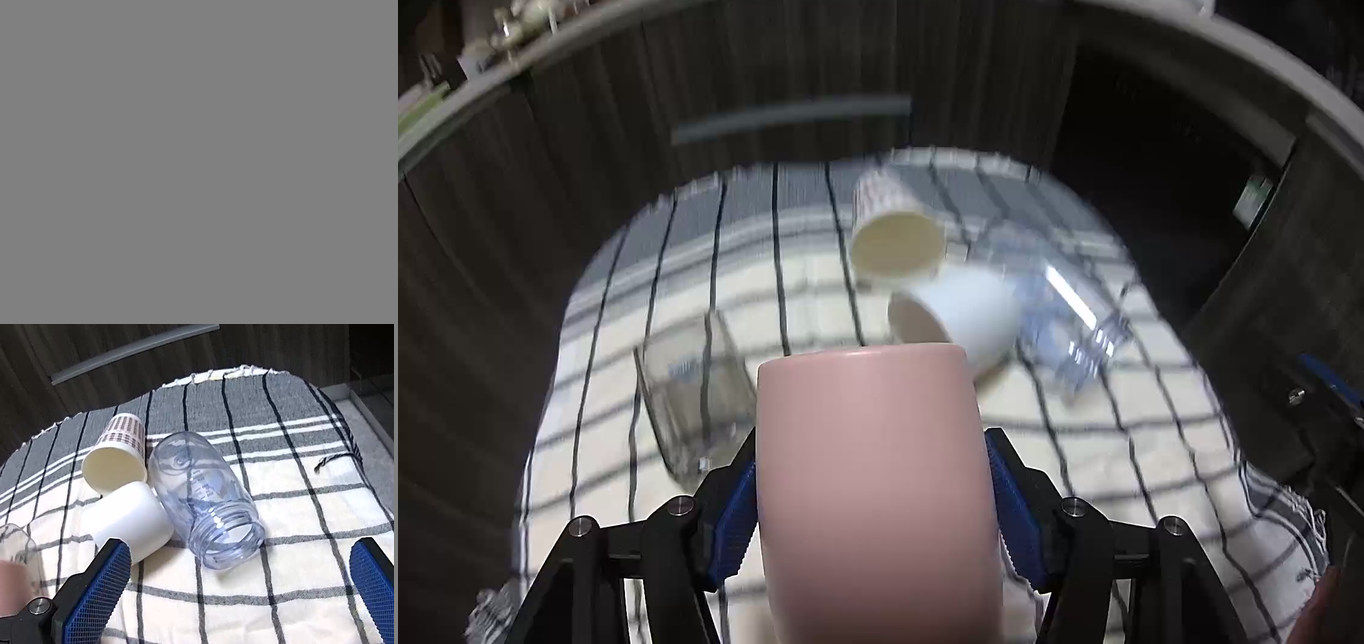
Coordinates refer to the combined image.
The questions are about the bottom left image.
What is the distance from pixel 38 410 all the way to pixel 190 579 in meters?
1.02

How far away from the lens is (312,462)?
0.31 metres

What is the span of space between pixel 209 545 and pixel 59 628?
0.16 metres

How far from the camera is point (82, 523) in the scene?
1.155ft

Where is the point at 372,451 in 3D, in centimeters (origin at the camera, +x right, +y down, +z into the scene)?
(54.1, -9.5, 84.0)

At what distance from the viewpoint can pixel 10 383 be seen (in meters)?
0.93

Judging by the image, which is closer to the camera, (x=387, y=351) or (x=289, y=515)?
(x=289, y=515)

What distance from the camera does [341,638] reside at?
188 millimetres

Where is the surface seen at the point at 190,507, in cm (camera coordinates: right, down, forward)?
(-0.5, 1.9, 24.6)

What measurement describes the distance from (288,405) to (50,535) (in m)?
0.35

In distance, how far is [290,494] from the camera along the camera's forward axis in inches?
11.43

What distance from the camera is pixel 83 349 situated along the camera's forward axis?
2.866 ft

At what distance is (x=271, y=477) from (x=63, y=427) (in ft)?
1.33

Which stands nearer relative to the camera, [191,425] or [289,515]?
[289,515]

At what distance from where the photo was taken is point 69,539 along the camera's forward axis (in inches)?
13.39

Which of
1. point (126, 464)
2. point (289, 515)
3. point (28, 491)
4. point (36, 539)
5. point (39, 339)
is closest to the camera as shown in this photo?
point (289, 515)

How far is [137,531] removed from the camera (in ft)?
0.84
